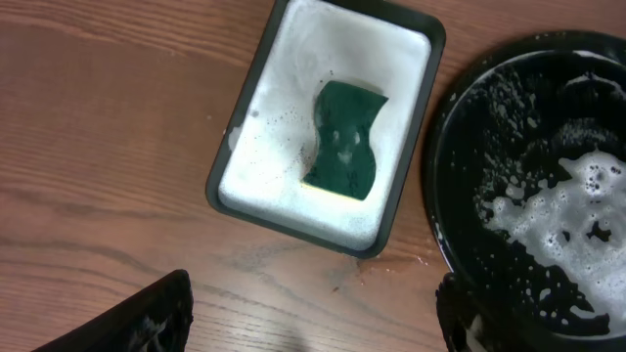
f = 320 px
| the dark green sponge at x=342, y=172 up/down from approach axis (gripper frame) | 65 mm down. |
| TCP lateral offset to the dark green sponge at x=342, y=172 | 27 mm to the right. |
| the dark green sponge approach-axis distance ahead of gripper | 219 mm. |
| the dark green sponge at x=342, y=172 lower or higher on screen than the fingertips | Higher. |
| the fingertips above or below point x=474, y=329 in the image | Above. |
